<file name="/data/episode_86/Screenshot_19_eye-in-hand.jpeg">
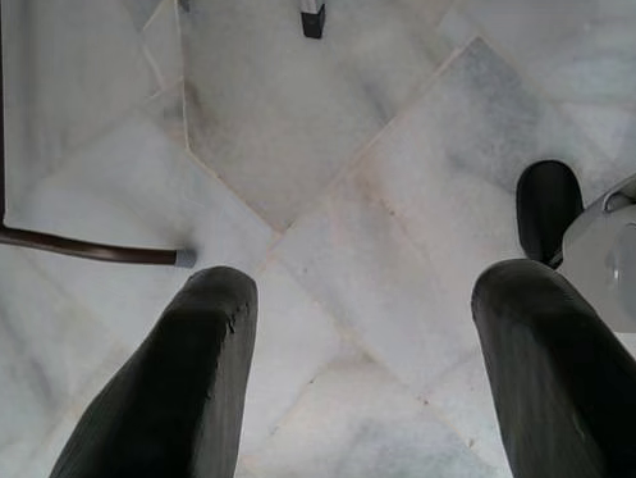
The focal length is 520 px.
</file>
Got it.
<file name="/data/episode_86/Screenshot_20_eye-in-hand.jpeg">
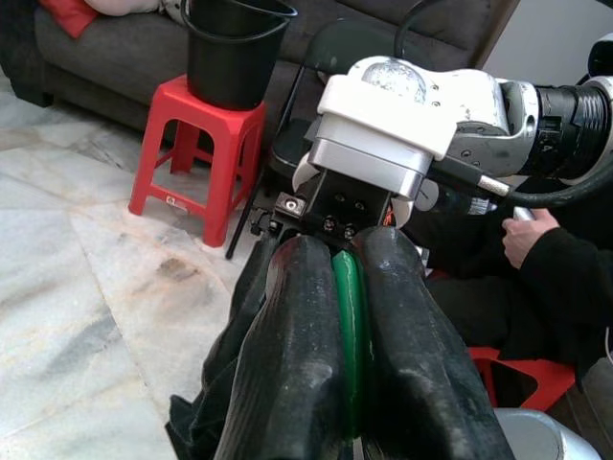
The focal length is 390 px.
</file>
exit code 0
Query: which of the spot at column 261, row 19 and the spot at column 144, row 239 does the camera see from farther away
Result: the spot at column 144, row 239
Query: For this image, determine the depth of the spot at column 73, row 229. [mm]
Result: 1108 millimetres
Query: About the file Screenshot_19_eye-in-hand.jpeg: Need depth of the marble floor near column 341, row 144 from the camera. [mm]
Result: 627 millimetres
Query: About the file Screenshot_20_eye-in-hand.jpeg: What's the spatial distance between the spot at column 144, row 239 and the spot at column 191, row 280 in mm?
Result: 206 millimetres
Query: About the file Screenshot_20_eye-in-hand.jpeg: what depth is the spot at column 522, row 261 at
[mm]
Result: 664 millimetres
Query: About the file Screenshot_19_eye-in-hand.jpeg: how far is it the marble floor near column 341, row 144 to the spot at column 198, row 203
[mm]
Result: 201 millimetres
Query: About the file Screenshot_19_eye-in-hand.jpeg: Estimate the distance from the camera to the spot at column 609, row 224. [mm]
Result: 291 millimetres
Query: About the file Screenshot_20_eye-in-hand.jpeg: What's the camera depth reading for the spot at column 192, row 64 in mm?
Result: 1075 millimetres
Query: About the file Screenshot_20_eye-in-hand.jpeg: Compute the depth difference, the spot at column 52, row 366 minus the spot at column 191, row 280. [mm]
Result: -299 millimetres
